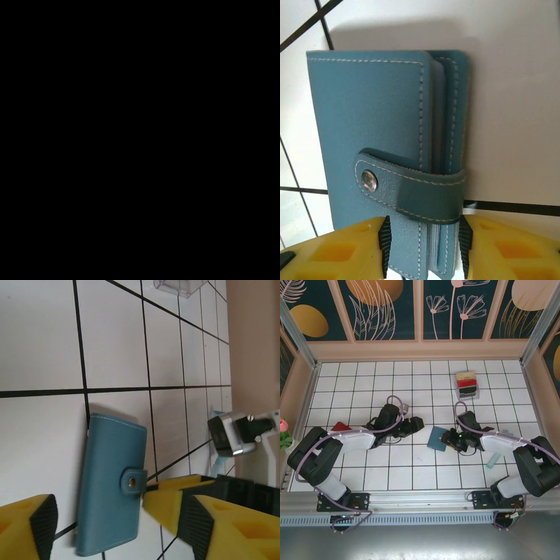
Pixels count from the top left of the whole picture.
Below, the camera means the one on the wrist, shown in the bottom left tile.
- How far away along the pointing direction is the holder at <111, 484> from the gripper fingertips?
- That'd be 0.074m.
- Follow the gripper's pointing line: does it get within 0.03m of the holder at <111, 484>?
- No.
